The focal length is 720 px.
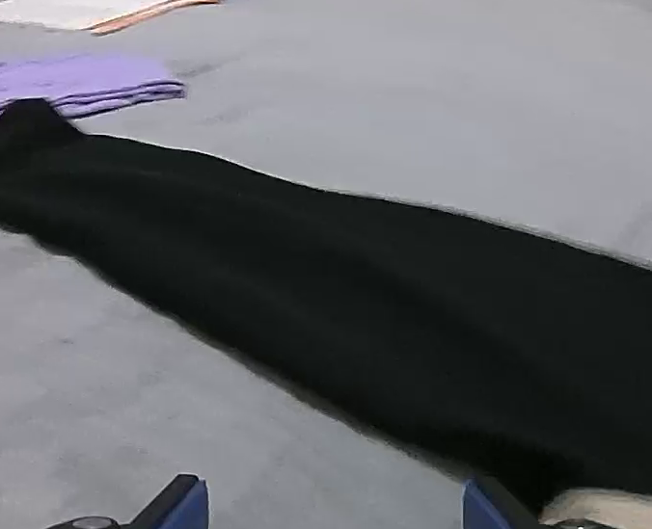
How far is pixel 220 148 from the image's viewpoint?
1.314 ft

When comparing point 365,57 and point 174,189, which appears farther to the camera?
point 365,57

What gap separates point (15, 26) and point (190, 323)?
74.9 cm

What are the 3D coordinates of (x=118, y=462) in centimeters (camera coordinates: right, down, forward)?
(-5.8, 5.5, 19.0)

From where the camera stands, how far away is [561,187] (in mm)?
355

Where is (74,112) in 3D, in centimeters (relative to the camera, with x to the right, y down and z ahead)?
(-16.9, -10.5, 45.9)

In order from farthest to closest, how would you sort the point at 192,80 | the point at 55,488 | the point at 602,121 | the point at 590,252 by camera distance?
the point at 192,80 → the point at 602,121 → the point at 590,252 → the point at 55,488

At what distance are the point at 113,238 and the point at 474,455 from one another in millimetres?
171

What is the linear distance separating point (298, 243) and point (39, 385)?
0.355 ft

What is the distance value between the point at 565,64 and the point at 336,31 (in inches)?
9.03

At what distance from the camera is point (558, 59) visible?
1.998 feet

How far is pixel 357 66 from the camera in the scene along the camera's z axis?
0.563m

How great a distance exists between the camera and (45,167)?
35.0cm

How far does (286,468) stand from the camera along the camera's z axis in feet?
0.621

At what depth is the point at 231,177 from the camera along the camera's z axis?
0.331 m

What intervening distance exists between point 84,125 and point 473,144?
0.803ft

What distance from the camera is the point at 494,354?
21.8 cm

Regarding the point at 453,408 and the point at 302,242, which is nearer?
the point at 453,408

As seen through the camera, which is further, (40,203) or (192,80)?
(192,80)

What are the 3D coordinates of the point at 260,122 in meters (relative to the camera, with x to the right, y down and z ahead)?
(-0.040, -0.088, 0.441)

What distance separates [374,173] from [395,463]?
0.202 m

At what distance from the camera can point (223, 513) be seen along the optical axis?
0.175 metres

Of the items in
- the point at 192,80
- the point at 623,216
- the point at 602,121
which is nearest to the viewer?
the point at 623,216
